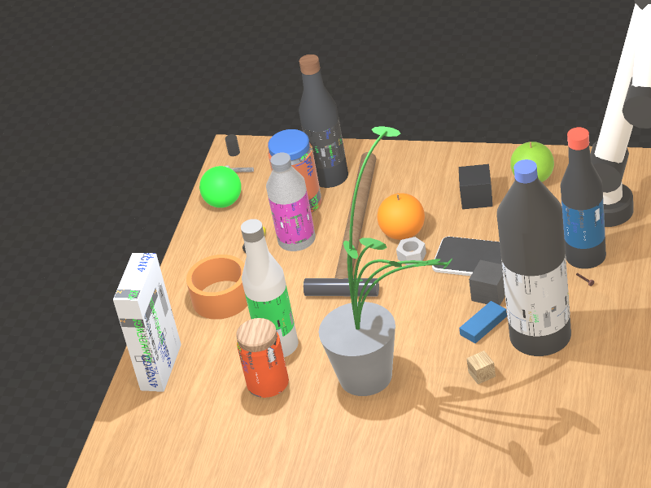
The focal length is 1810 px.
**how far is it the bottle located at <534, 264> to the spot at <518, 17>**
2.08 meters

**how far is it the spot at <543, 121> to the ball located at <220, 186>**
1.43 meters

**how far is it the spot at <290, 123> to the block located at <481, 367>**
1.81 meters

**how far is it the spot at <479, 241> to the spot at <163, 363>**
0.52 meters

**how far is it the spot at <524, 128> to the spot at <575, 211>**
1.51 meters

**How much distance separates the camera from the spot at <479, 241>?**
2.74 meters

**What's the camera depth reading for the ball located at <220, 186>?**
2.85 meters

